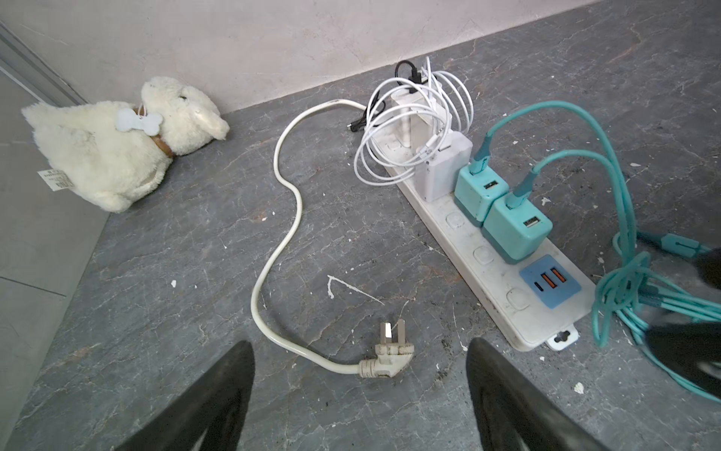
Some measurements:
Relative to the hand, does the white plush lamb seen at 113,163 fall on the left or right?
left
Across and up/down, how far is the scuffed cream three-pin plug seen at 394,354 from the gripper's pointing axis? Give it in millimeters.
right by 29 mm, then down by 102 mm
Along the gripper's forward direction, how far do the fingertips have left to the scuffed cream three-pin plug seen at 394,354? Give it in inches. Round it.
3 in
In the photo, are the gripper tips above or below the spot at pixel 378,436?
above
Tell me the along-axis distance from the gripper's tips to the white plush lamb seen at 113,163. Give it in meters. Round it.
0.28 m
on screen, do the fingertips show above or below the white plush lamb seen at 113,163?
below
